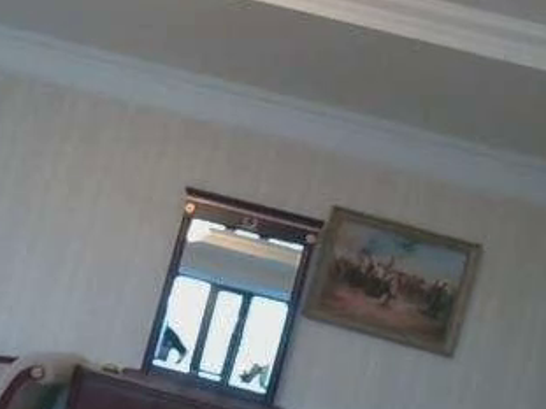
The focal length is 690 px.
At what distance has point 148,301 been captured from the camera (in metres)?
3.592

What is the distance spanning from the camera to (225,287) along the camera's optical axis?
11.807 ft

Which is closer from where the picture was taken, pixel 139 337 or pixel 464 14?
pixel 464 14

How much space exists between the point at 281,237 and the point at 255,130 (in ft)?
1.981

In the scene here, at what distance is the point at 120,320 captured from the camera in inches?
140.25

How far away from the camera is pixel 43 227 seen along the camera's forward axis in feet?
12.000

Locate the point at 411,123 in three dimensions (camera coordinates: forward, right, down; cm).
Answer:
(374.7, 71.3, -41.0)

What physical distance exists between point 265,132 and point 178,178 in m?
0.532

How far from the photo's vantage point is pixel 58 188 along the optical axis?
3707 millimetres

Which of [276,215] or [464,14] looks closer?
[464,14]

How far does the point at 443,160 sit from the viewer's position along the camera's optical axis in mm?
3823

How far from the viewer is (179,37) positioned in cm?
344.8

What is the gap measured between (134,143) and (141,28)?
619 millimetres

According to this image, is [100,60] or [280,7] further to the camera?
[100,60]

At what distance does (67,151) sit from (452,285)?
217.1 centimetres

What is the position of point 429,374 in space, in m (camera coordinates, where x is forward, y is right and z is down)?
(3.573, 0.809, 0.885)

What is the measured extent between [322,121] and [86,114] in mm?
1274

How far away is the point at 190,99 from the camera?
383.9cm

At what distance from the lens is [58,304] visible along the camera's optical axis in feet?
11.706

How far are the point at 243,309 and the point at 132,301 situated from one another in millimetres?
587

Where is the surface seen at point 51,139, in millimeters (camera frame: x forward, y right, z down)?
(3764, -1205, -351)
